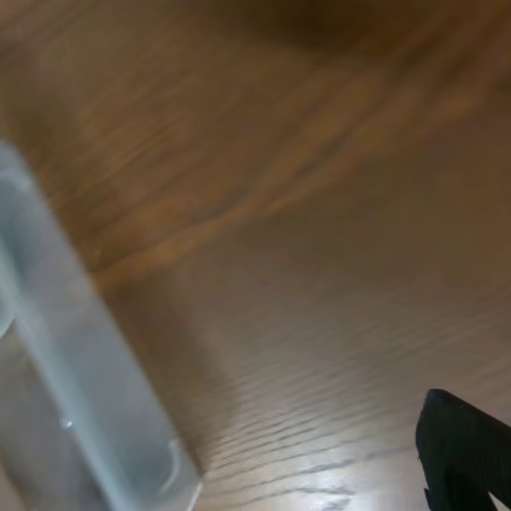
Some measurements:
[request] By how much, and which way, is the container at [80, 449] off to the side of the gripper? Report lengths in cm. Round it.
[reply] left 9
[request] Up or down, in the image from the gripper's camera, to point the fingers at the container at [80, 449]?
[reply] down
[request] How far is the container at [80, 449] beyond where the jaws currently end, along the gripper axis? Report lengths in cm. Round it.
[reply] 18
